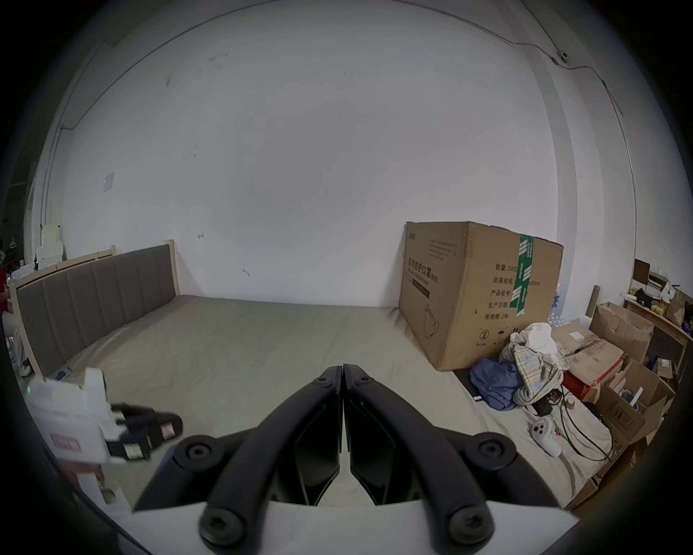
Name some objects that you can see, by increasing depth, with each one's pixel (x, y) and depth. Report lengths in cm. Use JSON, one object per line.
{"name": "blue cloth", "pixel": [496, 382], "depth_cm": 45.3}
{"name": "large cardboard box", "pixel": [466, 287], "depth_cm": 54.1}

